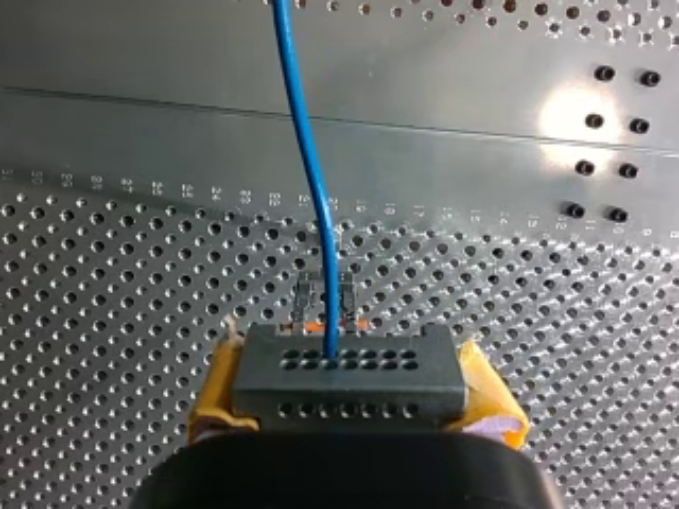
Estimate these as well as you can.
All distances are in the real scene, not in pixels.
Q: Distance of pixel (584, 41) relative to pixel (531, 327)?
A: The distance is about 7.8 in.
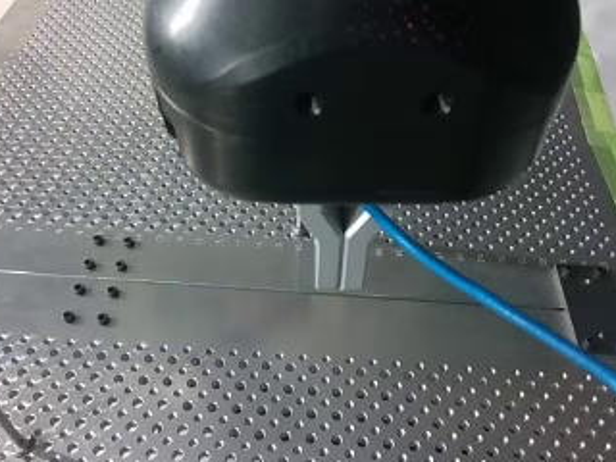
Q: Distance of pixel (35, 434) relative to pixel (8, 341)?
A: The distance is about 3.6 in.
